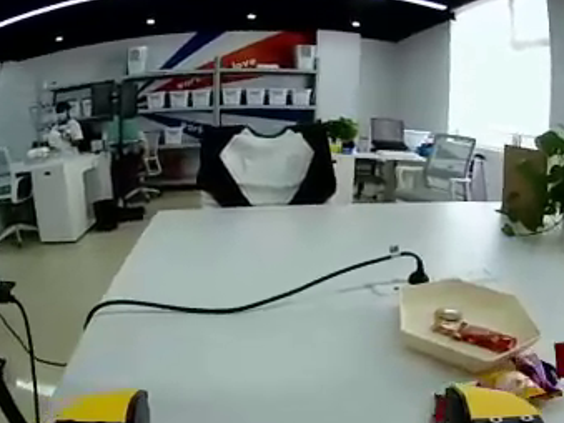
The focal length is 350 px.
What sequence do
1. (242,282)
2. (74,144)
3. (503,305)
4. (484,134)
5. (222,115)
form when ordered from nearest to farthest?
(503,305) < (242,282) < (484,134) < (74,144) < (222,115)

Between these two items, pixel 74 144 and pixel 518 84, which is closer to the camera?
pixel 518 84

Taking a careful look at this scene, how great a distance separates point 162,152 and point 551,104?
4733 mm

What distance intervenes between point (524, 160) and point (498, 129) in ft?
8.58

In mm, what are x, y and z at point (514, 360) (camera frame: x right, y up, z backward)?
(279, -174, -323)

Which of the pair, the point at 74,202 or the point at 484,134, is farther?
the point at 484,134

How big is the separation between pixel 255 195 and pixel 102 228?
2.69m

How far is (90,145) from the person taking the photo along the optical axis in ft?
14.40

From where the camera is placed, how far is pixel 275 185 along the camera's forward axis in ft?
3.85

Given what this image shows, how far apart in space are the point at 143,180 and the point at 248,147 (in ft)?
13.25

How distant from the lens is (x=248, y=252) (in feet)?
2.36

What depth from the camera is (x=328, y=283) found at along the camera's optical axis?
1.881 ft

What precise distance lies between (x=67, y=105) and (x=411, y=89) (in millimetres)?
4735

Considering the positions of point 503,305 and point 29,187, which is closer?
point 503,305

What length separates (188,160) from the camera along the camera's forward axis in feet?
15.92

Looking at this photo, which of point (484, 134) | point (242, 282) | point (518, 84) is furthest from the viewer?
point (484, 134)

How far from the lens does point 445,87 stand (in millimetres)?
3862

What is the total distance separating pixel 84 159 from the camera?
3109 mm

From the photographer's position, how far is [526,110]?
2.57 metres

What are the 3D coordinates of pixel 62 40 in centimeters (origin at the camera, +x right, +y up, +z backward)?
(-337.9, 266.9, -413.4)

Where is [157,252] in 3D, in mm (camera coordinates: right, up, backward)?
(-267, -83, -710)

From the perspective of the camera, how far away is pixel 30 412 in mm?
983

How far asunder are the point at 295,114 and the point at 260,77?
0.75 metres
